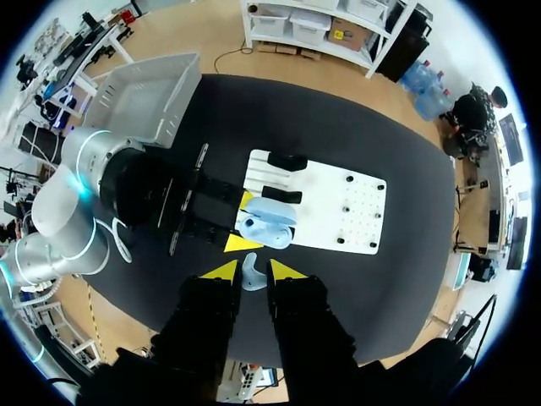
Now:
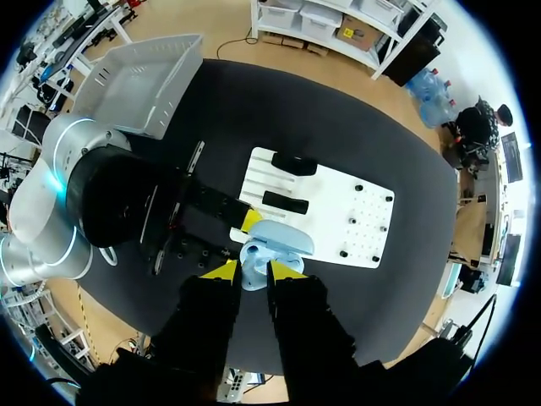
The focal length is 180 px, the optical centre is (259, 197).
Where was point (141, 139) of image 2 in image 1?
[151, 149]
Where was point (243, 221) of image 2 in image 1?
[240, 200]
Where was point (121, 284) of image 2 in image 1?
[134, 283]
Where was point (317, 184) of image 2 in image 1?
[310, 178]
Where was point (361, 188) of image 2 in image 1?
[352, 179]
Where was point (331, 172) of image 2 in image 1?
[322, 167]
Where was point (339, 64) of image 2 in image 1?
[333, 67]
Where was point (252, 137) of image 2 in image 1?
[249, 141]
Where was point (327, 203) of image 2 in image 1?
[321, 194]
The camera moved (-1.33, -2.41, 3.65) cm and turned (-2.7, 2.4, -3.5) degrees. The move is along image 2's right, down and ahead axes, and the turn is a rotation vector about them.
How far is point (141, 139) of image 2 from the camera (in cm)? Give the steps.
In image 1: (151, 149)
Lens distortion: too large to triangulate
Depth: about 29.6 cm
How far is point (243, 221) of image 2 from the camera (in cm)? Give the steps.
In image 1: (240, 200)
Lens distortion: small
Without the rotation = (240, 200) rotated by (2.7, -2.4, 3.5) degrees = (232, 190)
Parallax in y = 190 - 221 = -31 px
Pixels from centre = 190 - 197 = -7 px
Depth = (focal length * move down - pixels from centre * move ahead) / parallax = (180 * (-2.41) - (-7) * 3.65) / (-31) = (-433.8 - (-25.55)) / (-31) = -408.25 / (-31) = 13.2 cm
